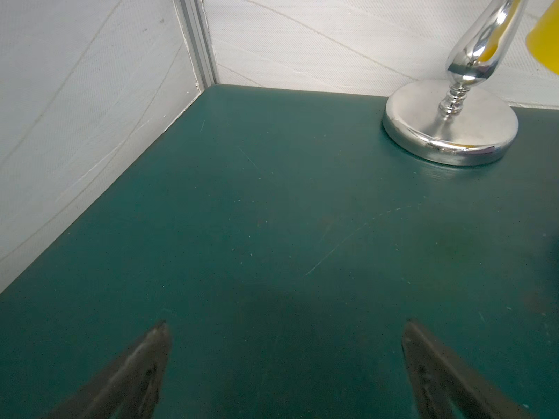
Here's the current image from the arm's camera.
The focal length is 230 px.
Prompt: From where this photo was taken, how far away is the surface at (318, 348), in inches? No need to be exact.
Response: Close to 6 in.

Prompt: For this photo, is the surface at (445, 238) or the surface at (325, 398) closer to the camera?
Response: The surface at (325, 398) is closer.

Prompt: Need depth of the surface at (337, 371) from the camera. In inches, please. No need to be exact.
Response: About 6 in.

